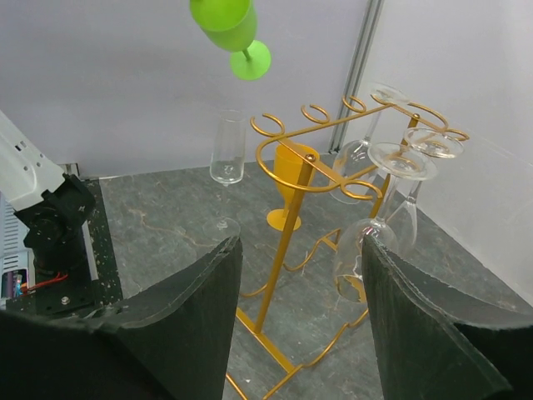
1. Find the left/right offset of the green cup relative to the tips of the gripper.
4.0 in left
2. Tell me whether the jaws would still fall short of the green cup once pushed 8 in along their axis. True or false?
True
